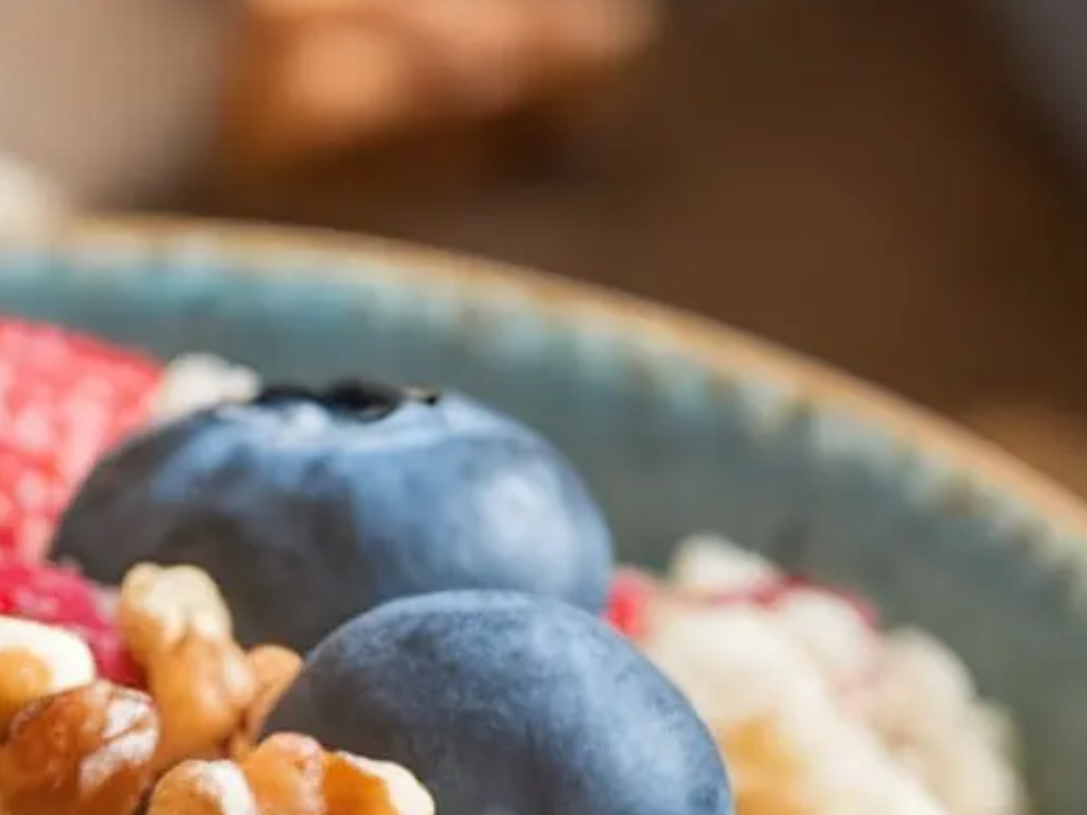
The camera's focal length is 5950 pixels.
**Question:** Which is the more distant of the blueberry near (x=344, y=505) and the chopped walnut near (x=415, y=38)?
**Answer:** the chopped walnut

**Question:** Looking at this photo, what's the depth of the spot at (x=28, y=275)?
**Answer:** around 23.2 cm

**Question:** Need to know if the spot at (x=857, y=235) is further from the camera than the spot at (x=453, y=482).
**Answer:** yes

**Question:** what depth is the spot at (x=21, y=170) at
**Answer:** around 29.0 cm

